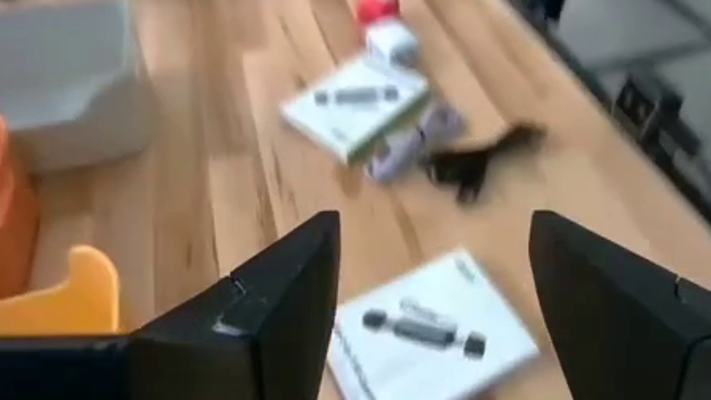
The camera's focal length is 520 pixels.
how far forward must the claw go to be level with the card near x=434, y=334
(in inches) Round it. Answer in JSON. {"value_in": 6}
